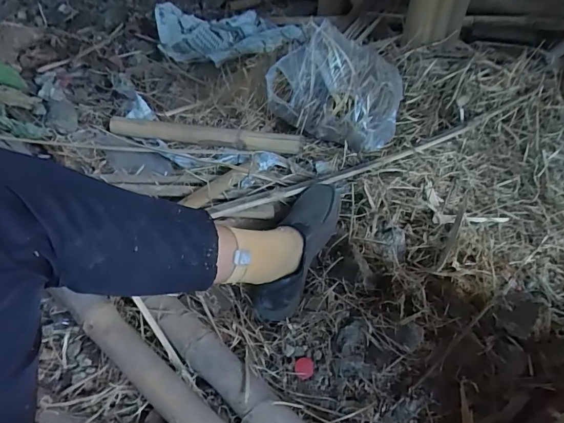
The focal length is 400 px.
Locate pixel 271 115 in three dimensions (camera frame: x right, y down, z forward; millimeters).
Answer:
(-26, -230, 974)

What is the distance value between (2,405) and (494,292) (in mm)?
702

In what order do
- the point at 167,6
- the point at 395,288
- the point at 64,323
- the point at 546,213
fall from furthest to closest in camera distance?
the point at 167,6 > the point at 546,213 > the point at 395,288 > the point at 64,323

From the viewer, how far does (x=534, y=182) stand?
857 mm

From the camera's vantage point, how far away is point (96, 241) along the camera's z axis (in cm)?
42.6

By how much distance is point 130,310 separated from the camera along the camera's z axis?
2.023ft

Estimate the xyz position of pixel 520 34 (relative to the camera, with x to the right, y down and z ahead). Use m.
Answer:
(0.806, -0.599, 1.369)

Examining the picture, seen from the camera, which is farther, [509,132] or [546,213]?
[509,132]

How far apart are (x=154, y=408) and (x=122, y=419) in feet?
0.178

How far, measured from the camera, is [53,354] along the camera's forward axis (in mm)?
580

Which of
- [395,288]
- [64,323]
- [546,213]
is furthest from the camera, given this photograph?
[546,213]

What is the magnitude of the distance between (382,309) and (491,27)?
1.163m

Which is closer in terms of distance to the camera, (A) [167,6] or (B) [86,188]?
(B) [86,188]

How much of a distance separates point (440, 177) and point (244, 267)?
19.54 inches

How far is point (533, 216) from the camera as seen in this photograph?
80.5 cm

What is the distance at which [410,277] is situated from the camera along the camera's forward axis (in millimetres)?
709

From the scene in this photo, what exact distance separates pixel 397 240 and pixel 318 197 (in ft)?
0.579

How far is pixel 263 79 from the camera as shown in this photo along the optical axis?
965mm

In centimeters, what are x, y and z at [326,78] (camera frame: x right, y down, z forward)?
(9.3, -28.2, 85.6)

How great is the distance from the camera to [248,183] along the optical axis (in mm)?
802

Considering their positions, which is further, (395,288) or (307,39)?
(307,39)

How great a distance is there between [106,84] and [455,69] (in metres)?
0.937

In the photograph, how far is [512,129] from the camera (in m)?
0.958
